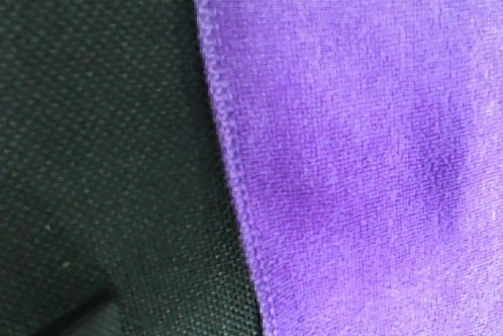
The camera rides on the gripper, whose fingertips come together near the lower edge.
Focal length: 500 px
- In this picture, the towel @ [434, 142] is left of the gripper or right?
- Right
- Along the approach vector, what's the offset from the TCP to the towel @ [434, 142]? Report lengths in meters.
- About 0.034 meters
